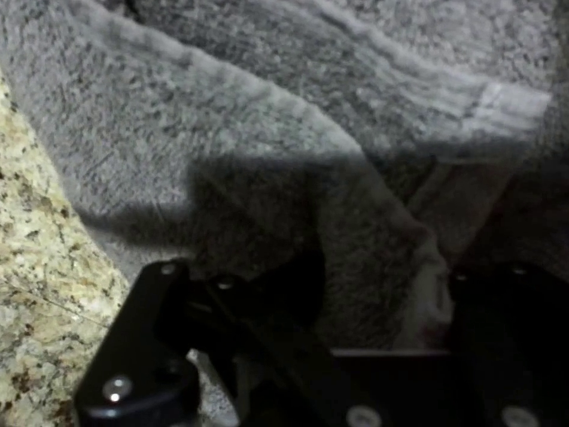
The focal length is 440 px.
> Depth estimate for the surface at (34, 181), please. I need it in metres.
approximately 0.215 m
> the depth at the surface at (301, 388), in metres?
approximately 0.080 m
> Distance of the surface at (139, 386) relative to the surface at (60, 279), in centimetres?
approximately 19.2 cm
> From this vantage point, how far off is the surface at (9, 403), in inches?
approximately 8.0 in
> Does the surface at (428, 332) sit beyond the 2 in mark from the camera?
yes
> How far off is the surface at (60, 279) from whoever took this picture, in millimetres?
approximately 245 mm
